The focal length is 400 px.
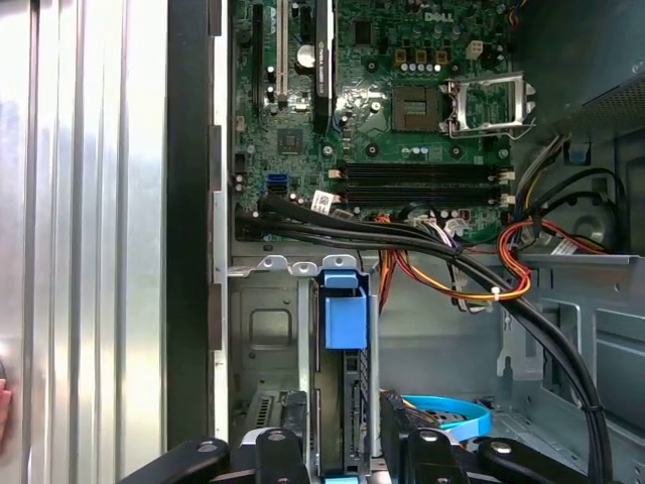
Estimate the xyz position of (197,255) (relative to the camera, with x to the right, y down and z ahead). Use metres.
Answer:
(-0.058, 0.004, 0.184)

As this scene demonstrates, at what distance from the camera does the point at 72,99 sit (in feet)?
1.153

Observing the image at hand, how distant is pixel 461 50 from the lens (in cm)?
35.4

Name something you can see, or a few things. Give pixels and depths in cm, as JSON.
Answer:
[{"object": "disk", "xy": [343, 321], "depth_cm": 20.4}]

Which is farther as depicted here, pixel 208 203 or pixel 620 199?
pixel 620 199

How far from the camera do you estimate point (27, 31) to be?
1.152 feet

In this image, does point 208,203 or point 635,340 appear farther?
point 635,340

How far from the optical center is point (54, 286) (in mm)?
348

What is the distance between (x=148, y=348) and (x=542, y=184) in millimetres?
382

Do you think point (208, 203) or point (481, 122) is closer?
point (208, 203)

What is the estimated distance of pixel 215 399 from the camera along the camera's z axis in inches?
7.46

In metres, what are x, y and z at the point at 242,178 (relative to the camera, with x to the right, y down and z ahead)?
(-0.068, -0.057, 0.336)

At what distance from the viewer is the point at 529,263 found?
325 mm

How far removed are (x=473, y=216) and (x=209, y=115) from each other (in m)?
0.251

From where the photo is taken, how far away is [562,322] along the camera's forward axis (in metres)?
0.294

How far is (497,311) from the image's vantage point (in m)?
0.369

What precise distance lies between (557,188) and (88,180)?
0.410m

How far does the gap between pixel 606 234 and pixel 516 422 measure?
0.191 metres
